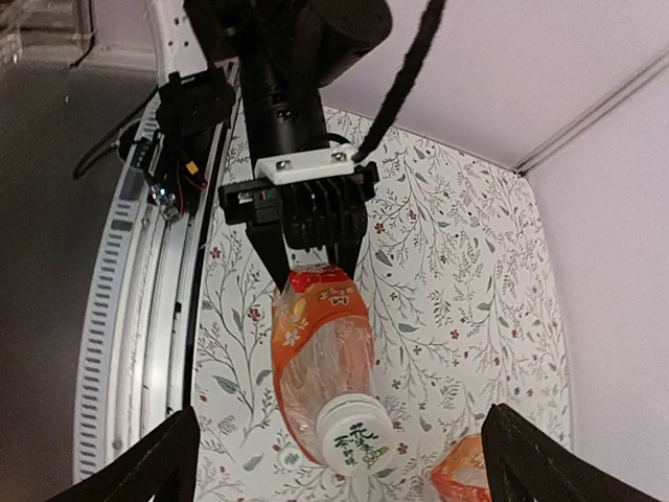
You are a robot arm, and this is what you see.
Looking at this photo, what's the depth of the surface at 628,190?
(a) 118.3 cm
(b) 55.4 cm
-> (b)
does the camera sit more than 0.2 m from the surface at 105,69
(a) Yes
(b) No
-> (a)
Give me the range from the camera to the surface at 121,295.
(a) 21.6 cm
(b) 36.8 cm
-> (b)
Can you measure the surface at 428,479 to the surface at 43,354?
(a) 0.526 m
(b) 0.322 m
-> (a)
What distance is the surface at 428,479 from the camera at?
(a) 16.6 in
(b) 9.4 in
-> (a)
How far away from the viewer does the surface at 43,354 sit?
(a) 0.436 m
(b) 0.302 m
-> (b)
